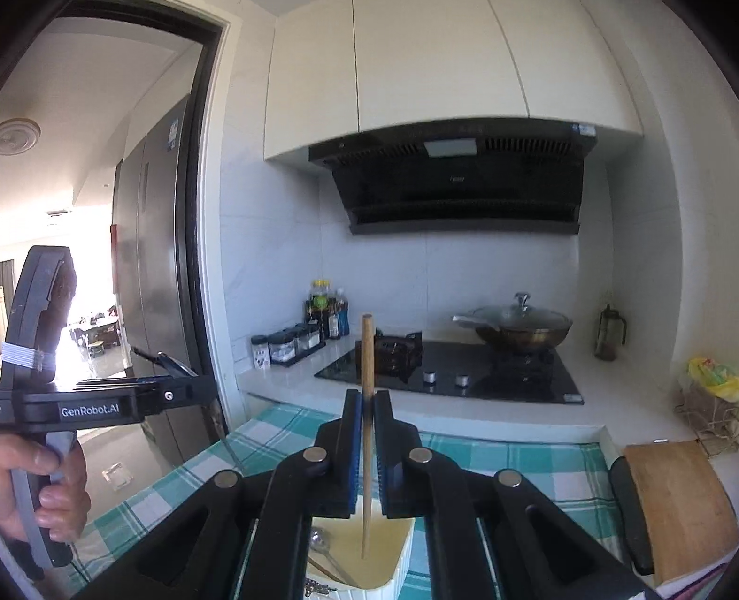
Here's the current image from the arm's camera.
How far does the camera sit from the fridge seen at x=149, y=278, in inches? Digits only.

36

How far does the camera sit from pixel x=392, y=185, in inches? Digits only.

38

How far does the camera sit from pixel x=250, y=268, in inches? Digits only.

36

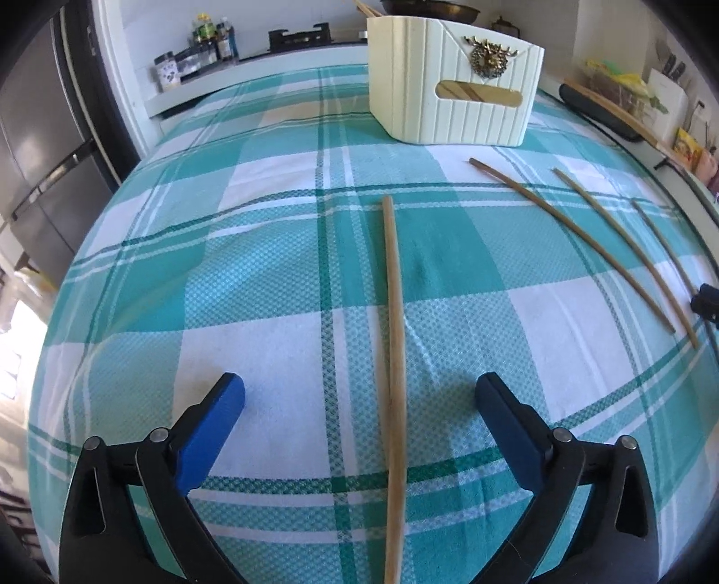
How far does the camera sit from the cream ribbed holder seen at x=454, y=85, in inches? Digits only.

7

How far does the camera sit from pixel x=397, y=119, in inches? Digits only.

8

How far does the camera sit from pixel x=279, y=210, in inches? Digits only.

7

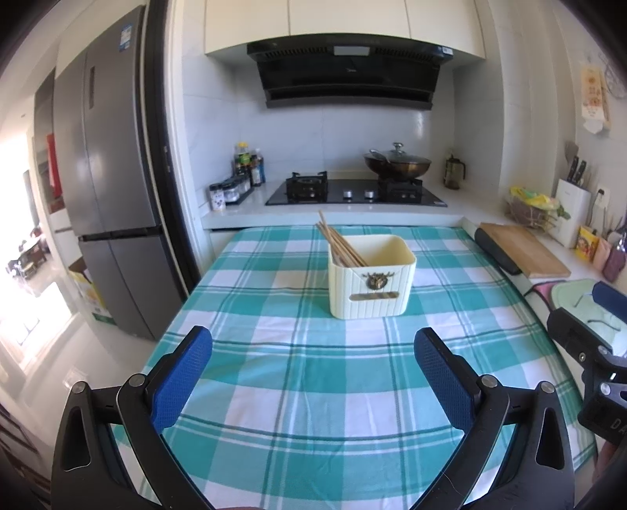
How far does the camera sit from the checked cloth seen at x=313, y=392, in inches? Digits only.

13

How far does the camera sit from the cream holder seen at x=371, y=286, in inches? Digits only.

17

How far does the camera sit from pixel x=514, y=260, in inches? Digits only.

19

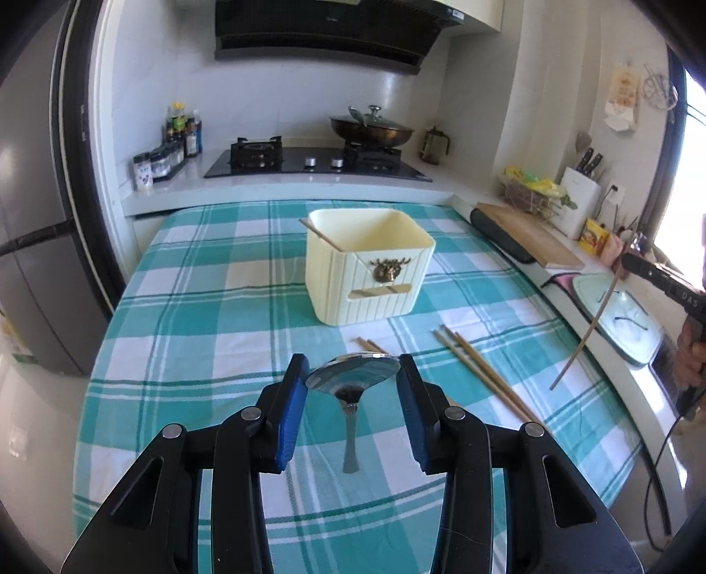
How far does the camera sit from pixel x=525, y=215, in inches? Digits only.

30

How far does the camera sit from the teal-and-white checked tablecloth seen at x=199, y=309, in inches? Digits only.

15

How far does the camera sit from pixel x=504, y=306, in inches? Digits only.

19

